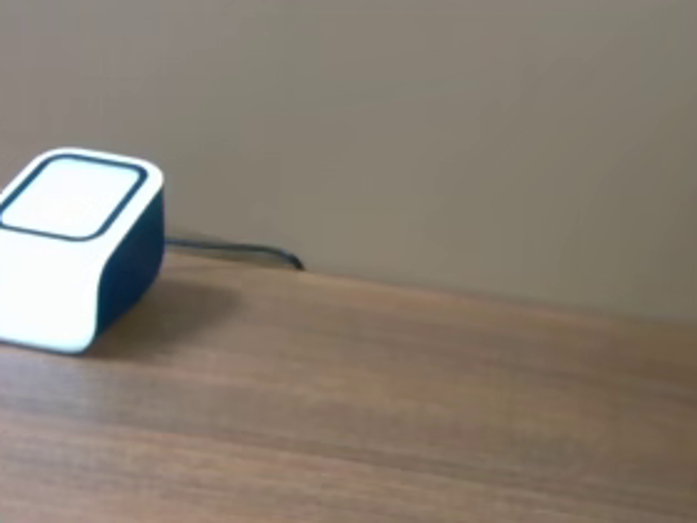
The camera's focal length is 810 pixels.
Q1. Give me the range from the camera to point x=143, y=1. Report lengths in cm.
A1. 59.4

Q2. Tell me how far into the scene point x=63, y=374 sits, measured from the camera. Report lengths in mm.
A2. 483

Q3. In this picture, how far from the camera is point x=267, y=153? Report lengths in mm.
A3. 620

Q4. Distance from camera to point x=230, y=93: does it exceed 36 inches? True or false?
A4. False.

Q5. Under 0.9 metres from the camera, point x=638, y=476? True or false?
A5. True.

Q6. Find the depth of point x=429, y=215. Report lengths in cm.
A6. 61.5

